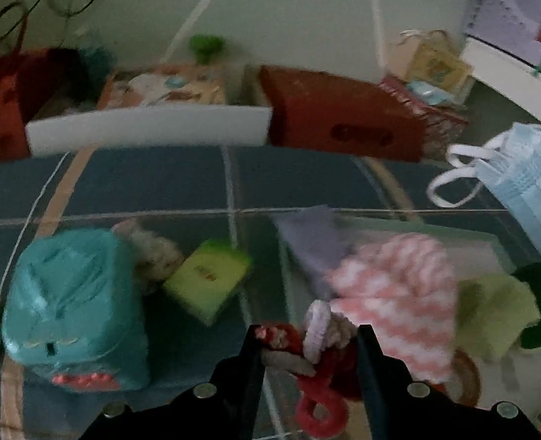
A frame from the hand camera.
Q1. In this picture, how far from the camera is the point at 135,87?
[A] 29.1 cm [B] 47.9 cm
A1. B

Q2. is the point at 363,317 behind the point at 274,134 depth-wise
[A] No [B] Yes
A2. A

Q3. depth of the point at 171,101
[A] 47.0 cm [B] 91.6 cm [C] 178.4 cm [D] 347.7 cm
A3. A

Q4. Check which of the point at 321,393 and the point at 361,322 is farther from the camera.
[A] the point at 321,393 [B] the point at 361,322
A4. B

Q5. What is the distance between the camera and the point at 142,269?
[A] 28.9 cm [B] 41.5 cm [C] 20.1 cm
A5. C

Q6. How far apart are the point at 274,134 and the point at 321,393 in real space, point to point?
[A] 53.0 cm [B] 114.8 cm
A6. A

